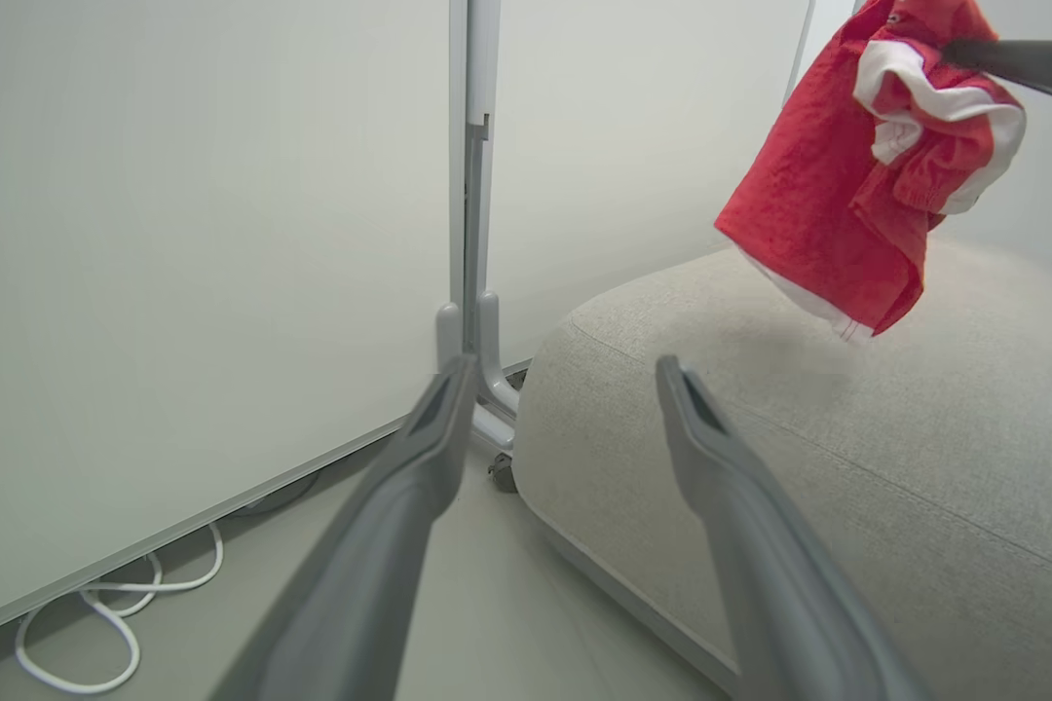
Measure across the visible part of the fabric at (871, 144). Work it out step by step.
Real span ≈ 13.4 cm
Edge pixels: (794, 91), (967, 209)
Apparent span = √((967 − 794)² + (209 − 91)²) = 209 px
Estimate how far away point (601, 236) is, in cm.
92.6
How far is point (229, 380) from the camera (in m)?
0.494
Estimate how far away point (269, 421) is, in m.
0.545
